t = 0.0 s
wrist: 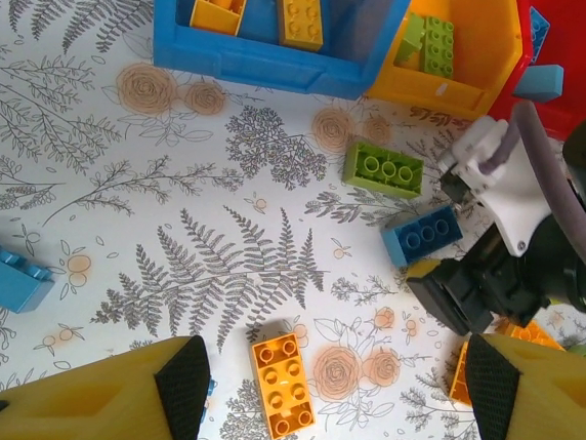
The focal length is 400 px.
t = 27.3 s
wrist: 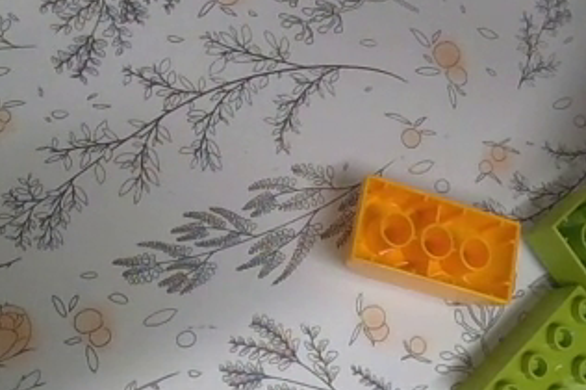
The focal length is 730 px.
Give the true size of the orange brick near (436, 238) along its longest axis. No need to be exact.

approximately 0.06 meters

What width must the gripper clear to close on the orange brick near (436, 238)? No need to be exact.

approximately 0.03 meters

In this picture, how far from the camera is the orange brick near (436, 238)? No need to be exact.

approximately 0.26 meters

